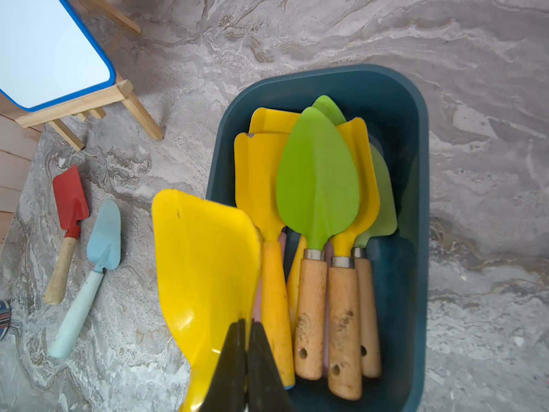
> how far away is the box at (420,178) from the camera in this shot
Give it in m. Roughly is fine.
Its depth is about 0.16 meters.
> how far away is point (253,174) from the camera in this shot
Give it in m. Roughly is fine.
Its depth is about 0.22 meters.
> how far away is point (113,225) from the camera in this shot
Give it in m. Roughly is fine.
Its depth is about 0.30 meters.
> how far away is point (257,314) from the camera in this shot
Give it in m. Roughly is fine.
Its depth is about 0.20 meters.
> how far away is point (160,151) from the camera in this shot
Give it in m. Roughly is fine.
Its depth is about 0.32 meters.
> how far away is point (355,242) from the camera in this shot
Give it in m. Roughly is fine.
Its depth is about 0.21 meters.
